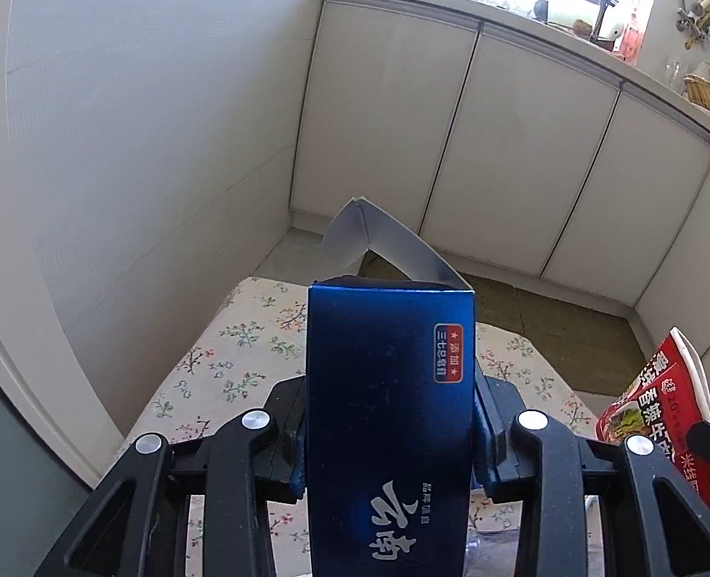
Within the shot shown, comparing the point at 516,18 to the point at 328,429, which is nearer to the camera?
the point at 328,429

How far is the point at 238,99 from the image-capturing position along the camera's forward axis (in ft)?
1.959

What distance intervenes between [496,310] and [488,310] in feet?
0.097

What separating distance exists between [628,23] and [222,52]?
152.5 centimetres

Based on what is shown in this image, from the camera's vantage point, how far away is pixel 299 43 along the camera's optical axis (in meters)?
0.718

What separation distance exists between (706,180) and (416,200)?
92.4cm

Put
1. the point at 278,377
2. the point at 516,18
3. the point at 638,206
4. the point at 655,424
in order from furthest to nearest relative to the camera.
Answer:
the point at 638,206 → the point at 516,18 → the point at 278,377 → the point at 655,424

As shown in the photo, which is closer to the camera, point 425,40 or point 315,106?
point 425,40

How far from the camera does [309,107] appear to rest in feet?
2.940

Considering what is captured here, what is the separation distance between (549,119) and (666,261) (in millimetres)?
623

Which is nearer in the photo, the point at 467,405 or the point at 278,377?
the point at 467,405

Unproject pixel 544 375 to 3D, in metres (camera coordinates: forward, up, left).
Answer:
(0.484, -0.134, -0.277)

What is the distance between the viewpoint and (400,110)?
84.6cm

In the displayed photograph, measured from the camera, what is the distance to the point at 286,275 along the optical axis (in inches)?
39.19

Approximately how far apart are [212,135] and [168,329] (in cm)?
34.9

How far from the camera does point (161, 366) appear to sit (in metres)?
0.606

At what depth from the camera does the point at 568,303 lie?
1085mm

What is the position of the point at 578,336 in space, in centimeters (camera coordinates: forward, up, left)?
(96.3, -16.0, -67.1)

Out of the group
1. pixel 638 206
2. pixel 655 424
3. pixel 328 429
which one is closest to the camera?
pixel 328 429

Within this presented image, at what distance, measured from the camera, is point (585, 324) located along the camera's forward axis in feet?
3.335

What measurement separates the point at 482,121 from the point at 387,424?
910mm

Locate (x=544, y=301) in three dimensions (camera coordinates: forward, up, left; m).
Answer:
(1.075, -0.051, -0.609)

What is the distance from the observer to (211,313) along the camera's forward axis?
780 millimetres
